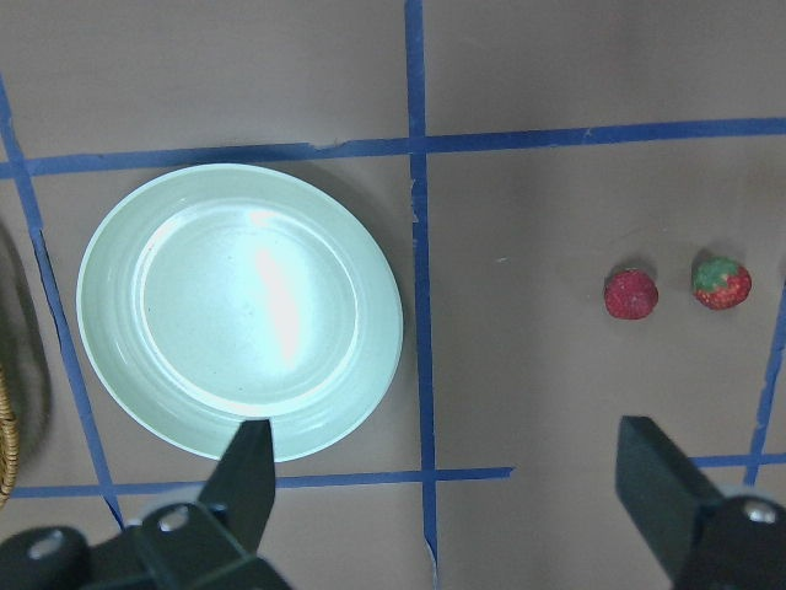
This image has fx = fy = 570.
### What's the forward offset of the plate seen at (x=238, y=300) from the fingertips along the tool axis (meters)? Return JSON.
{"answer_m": 0.205}

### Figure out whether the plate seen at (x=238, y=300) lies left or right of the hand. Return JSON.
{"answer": "left"}

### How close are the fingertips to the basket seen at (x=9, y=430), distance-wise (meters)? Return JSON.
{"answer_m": 0.332}

